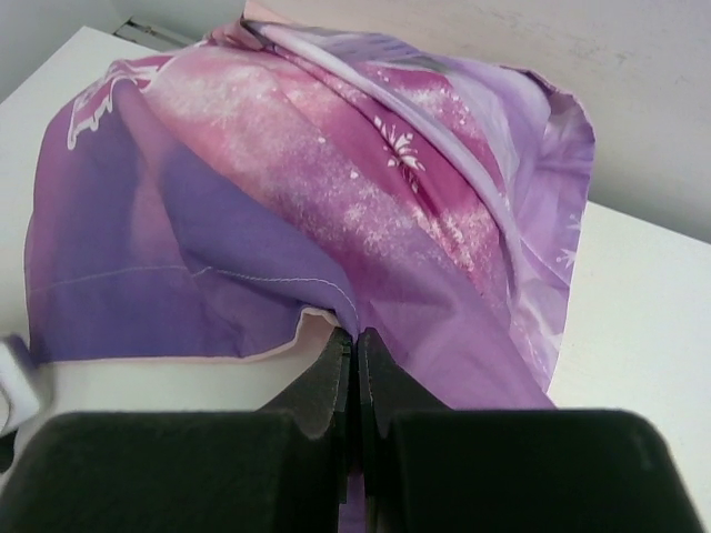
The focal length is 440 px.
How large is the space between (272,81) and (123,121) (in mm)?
80

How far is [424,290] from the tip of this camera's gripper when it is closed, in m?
0.039

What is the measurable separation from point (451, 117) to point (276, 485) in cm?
21.1

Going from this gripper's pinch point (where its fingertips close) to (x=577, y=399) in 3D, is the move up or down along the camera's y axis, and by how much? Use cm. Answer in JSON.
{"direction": "down", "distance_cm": 7.8}

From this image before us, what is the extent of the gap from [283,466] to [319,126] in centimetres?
18.2

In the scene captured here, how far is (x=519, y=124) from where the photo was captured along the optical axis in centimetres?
25.3

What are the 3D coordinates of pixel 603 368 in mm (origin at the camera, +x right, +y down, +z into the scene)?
(205, 78, 350)

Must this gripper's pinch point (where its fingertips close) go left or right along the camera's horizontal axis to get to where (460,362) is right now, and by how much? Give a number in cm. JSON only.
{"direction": "right", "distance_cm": 4.2}

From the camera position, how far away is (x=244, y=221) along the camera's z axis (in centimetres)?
16.2

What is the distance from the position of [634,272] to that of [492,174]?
247 mm

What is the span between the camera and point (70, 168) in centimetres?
23.8

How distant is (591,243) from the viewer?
0.395 m

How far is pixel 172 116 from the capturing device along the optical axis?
211 millimetres

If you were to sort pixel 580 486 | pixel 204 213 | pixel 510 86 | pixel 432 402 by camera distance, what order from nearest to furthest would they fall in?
pixel 580 486 → pixel 432 402 → pixel 204 213 → pixel 510 86

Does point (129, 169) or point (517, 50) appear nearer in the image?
point (129, 169)

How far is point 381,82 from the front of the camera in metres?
0.208

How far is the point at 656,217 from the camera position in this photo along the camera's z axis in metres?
0.410

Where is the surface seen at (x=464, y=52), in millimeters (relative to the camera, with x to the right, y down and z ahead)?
(99, -198, 382)

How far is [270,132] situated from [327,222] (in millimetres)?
52

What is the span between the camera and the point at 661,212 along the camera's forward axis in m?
0.402

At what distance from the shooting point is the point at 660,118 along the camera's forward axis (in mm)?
334

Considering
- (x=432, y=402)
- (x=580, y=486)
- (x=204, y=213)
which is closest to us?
(x=580, y=486)

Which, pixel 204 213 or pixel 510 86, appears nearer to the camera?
pixel 204 213

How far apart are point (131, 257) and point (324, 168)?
0.110 m

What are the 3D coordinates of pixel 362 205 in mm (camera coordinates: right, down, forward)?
(3, -28, 178)

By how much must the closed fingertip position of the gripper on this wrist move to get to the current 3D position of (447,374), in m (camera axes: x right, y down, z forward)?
(0.036, 0.015, 0.013)
